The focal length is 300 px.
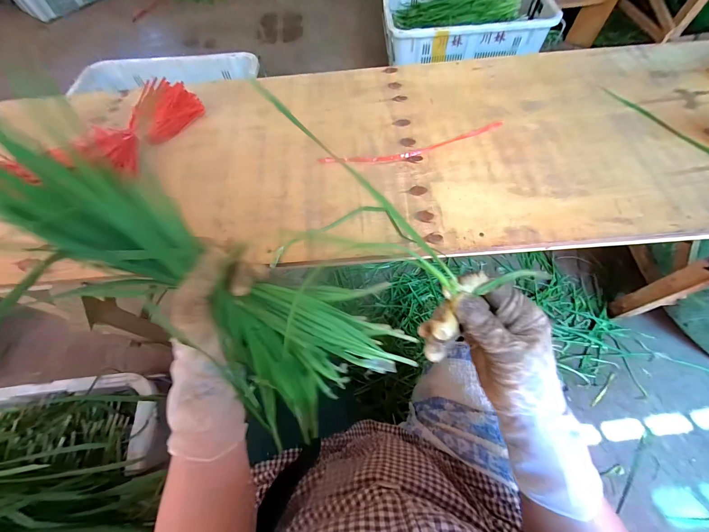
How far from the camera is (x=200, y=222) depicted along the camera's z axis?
449 millimetres

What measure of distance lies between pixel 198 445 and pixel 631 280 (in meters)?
1.30

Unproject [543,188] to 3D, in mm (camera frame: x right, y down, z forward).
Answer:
(292, -119, 464)

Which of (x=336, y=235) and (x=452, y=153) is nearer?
(x=336, y=235)

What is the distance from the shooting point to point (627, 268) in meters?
1.02

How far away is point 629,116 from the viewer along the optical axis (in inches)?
20.37

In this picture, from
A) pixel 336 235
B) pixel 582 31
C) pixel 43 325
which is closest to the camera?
pixel 336 235

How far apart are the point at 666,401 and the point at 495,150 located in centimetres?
96.9

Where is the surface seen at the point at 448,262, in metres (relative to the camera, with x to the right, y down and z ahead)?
(0.338, -0.014, 1.085)

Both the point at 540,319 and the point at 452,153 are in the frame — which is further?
the point at 452,153

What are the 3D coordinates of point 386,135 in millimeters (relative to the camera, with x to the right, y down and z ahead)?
(57, -233, 535)

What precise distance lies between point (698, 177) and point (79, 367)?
1.62m

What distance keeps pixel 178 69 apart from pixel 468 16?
48.44 inches

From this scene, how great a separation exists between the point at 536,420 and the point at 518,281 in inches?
36.91

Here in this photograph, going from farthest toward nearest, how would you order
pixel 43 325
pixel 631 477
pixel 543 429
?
pixel 43 325
pixel 631 477
pixel 543 429

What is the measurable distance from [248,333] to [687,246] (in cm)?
106.1

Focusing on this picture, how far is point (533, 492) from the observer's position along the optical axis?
25.1 cm

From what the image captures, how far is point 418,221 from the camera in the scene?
1.467 feet

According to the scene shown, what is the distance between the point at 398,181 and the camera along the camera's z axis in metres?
0.48

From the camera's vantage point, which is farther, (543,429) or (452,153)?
(452,153)

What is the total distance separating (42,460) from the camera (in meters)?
0.48

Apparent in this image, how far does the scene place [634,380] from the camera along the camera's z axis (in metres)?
0.89

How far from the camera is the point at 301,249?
0.43 meters
